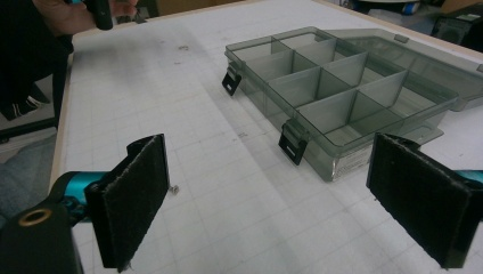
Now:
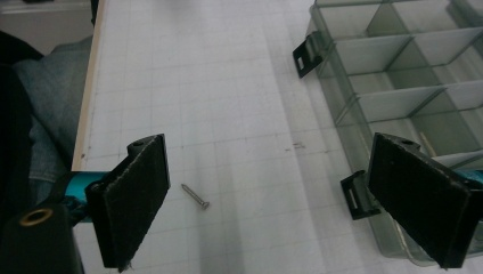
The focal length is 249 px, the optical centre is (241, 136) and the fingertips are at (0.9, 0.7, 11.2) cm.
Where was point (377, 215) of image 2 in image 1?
[307, 148]
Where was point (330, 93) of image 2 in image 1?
[257, 100]
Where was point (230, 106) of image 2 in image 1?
[183, 126]
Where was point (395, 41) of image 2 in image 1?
[285, 54]
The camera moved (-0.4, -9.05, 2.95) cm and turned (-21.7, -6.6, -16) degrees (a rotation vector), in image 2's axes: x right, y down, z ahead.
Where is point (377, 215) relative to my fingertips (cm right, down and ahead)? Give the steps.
Match in image 1: (307, 148)
Lens distortion: small
Corrected for the turn = (307, 148) rotated by (21.7, 6.6, 16) degrees = (350, 75)
Shift in y = 75 − 215 = -140 px
Pixels from centre = 75 − 136 = -61 px
Depth = (focal length × move down − pixels from centre × move ahead) ÷ shift = (249 × (-9.05) − (-61) × 2.95) ÷ (-140) = (-2253.45 − (-179.95)) ÷ (-140) = -2073.5 ÷ (-140) = 14.8 cm
Right of the camera = (x − centre x) × depth ÷ focal length = (377 − 241) × 14.8 ÷ 249 = 8.1 cm
Down from the camera = (y − centre y) × depth ÷ focal length = (215 − 136) × 14.8 ÷ 249 = 4.7 cm
Offset = (right, down, depth) − fingertips = (8.1, 4.7, 14.8) − (0.9, 0.7, 11.2) = (7.2, 4.0, 3.6) cm
Between the fingers? no
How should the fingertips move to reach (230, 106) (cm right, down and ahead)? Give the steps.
Match in image 1: (183, 126)
Lens distortion: small
Corrected for the turn = (183, 126) rotated by (21.7, 6.6, 16) degrees = (227, 14)
Shift in y = 14 − 106 = -92 px
Pixels from centre = 14 − 136 = -122 px
Depth = (focal length × move down − pixels from centre × move ahead) ÷ shift = (249 × (-9.05) − (-122) × 2.95) ÷ (-92) = (-2253.45 − (-359.9)) ÷ (-92) = -1893.55 ÷ (-92) = 20.6 cm
Right of the camera = (x − centre x) × depth ÷ focal length = (230 − 241) × 20.6 ÷ 249 = -0.9 cm
Down from the camera = (y − centre y) × depth ÷ focal length = (106 − 136) × 20.6 ÷ 249 = -2.5 cm
Offset = (right, down, depth) − fingertips = (-0.9, -2.5, 20.6) − (0.9, 0.7, 11.2) = (-1.8, -3.2, 9.4) cm
Between the fingers? no
